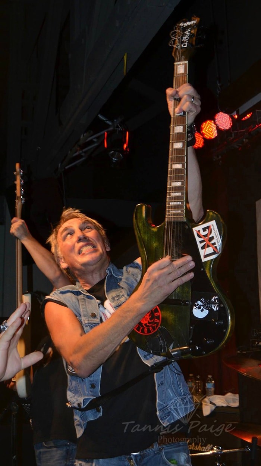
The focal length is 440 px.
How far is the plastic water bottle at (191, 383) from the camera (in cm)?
543.0
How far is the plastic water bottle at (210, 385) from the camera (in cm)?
552.0
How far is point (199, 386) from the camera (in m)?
5.547
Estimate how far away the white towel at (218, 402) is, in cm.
461.7
